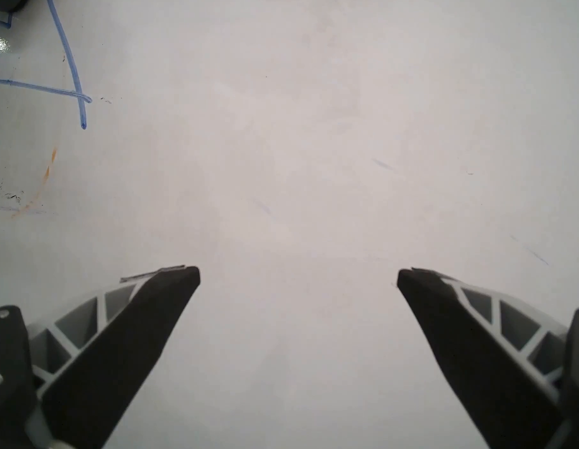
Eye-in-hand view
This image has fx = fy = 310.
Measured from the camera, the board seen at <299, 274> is 8.7 inches away.
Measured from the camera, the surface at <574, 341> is 2.1 inches away.
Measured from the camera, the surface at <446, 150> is 7.8 inches away.
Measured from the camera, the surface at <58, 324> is 2.7 inches away.
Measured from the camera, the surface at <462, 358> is 3.0 inches away.
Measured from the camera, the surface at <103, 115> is 8.1 inches away.
